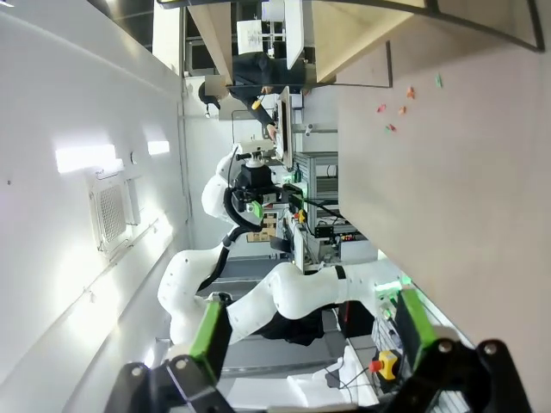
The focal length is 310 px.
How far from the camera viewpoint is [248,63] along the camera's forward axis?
2196 mm

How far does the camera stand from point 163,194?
459.5cm

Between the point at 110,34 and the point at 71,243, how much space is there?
7.121 feet

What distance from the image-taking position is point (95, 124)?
2.528m

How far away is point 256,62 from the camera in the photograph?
219.0cm

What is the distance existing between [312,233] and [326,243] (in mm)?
191

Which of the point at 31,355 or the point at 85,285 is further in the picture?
the point at 85,285

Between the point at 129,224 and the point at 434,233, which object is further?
the point at 129,224

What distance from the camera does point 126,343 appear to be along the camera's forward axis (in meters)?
2.966

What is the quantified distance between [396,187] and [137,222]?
10.917 ft

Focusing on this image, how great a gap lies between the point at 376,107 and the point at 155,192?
13.205ft

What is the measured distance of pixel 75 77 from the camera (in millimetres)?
2108

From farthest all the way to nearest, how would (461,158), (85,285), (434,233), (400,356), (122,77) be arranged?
(122,77) > (85,285) > (400,356) > (434,233) > (461,158)

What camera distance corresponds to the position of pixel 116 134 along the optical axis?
9.813 feet

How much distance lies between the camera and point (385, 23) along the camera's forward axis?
0.807 ft

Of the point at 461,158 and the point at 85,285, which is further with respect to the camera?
the point at 85,285

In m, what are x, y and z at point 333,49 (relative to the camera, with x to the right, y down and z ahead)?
(0.094, -0.243, 0.411)

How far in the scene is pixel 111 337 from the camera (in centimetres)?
264.8

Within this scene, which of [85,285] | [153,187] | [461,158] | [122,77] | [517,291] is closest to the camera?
[517,291]

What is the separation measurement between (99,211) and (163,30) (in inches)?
154.27

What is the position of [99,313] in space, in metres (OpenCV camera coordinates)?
(-1.531, 0.891, 2.450)

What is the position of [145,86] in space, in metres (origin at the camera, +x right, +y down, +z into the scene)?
(-1.663, -1.719, 3.741)

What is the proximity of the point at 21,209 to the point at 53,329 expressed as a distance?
2.879ft
